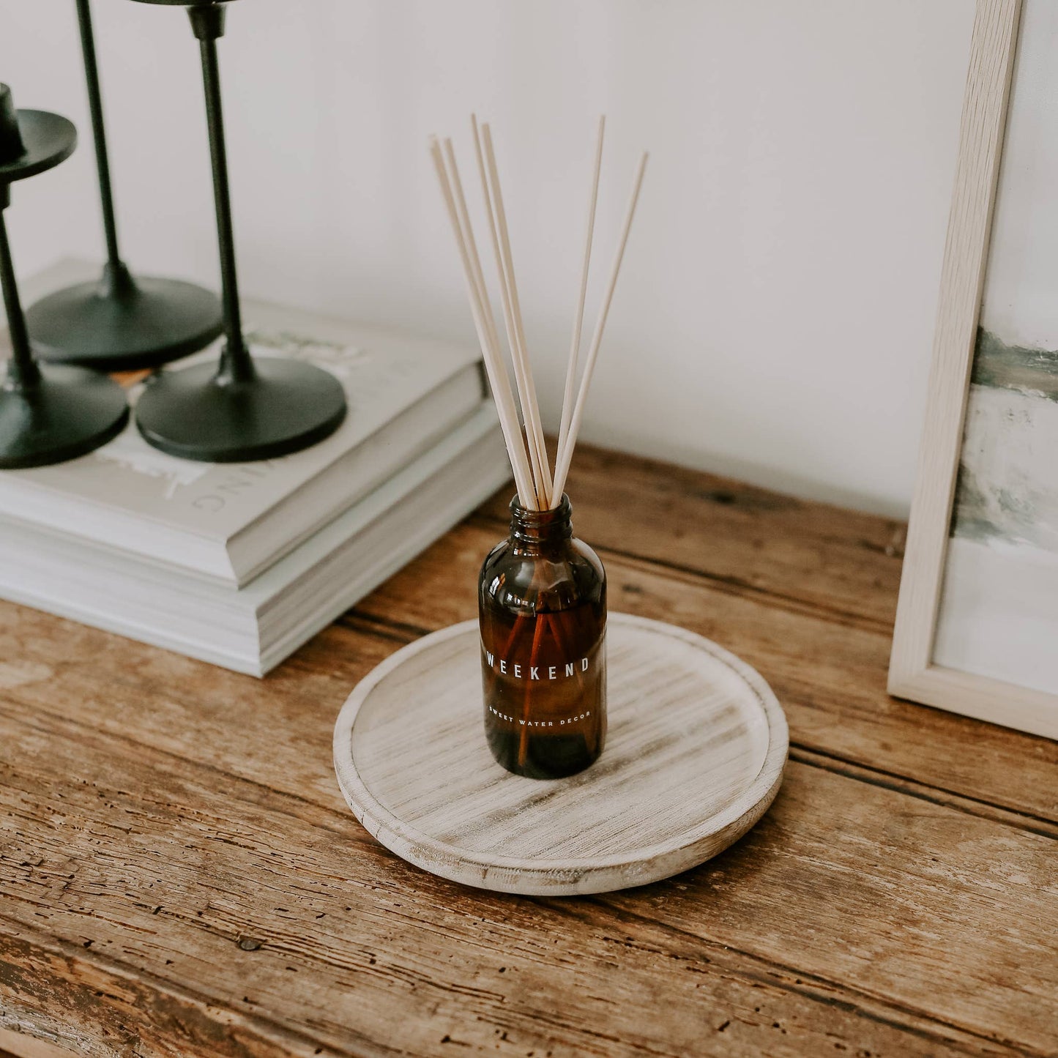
how long is the round wood tray near (585, 817) actually, not in the image
[m] No need to be exact.
0.18 m

Estimate the real-world distance between the amber glass bottle near (544, 646) and the round wood tray near (585, 817). [m] No need to be exact.
0.07 m

please estimate depth for the round wood tray near (585, 817)
[m] No need to be exact.
0.76 m

width of the amber glass bottle near (544, 646)? [m] No need to be exact.
0.05 m

How long is the amber glass bottle near (544, 646) in reality? [m] No need to be exact.
0.10 m

